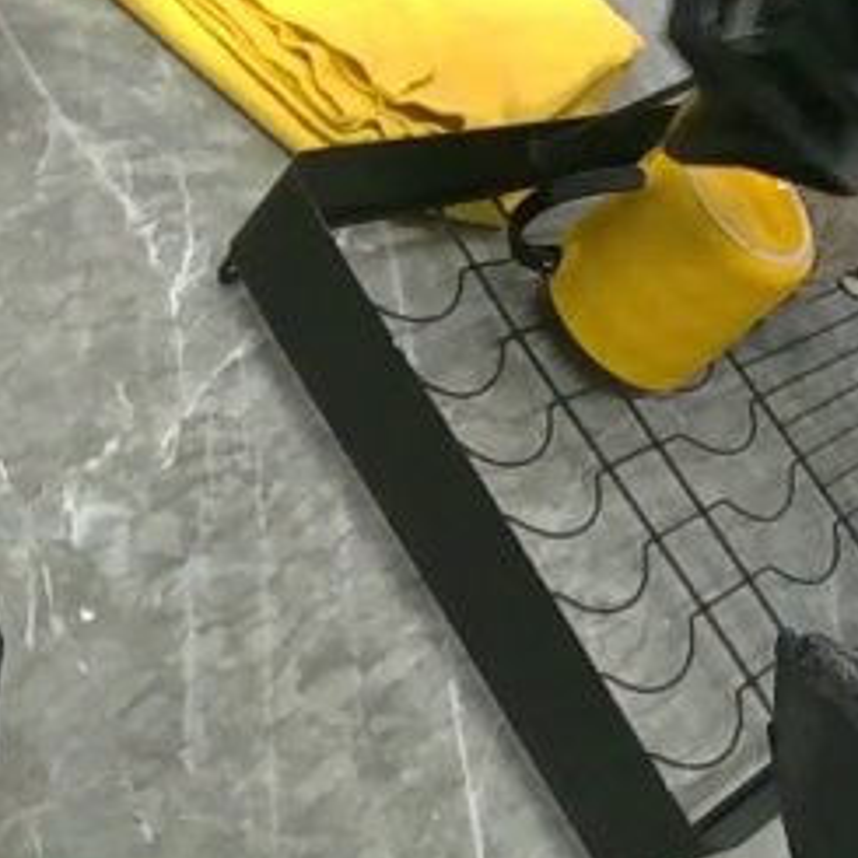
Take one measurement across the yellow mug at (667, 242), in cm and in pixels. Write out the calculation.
Physical size ≈ 8.7 cm
Edges: (617, 170), (737, 342)
Size in the image = √((737 − 617)² + (342 − 170)²) = 210 px
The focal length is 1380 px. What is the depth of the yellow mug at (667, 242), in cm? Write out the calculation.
Distance = focal length × physical size ÷ size in the image = 1380 × 8.7 ÷ 210 = 57.2 cm
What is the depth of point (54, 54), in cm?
55.1
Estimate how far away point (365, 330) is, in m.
0.47
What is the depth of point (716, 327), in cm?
56.7
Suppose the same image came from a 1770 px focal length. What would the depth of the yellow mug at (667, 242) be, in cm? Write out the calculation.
Distance = focal length × physical size ÷ size in the image = 1770 × 8.7 ÷ 210 = 73.3 cm
